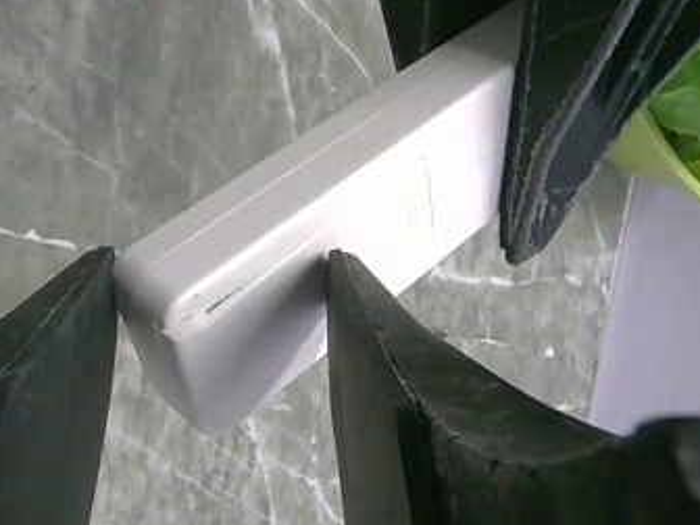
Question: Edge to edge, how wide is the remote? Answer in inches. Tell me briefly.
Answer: I'd put it at 1.5 inches.

